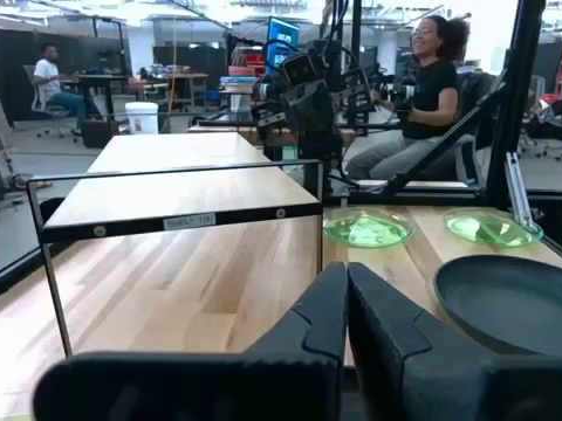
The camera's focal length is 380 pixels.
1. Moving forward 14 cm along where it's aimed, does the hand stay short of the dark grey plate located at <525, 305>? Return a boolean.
True
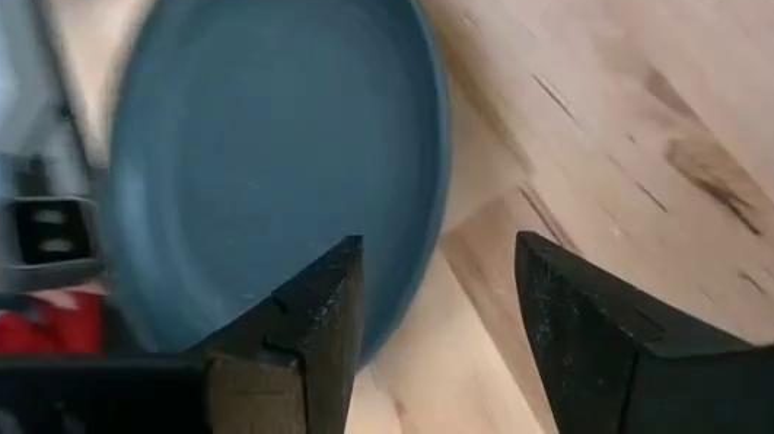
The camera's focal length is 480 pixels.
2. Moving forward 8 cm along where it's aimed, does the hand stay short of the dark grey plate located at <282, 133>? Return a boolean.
True
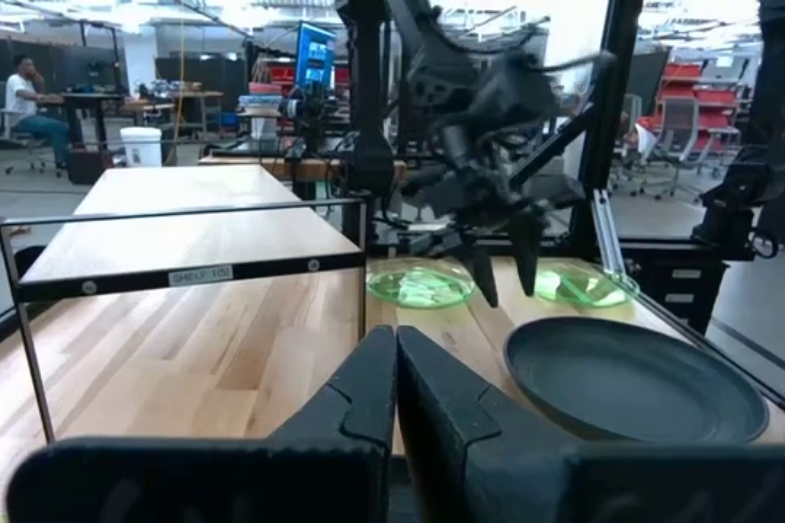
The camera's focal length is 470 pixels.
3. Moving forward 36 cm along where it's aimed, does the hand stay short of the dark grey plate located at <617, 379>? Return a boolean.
False
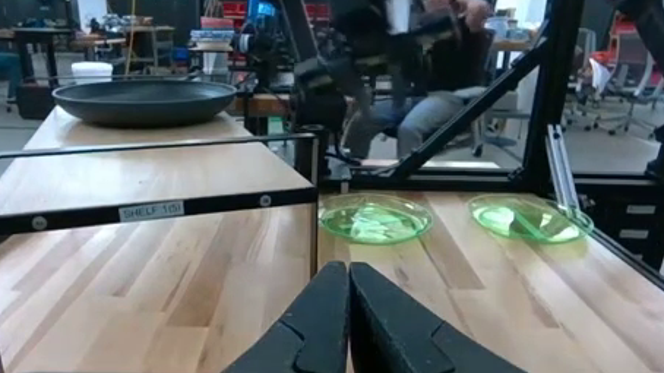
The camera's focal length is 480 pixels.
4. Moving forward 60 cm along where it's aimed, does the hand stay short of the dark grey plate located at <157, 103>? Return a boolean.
False
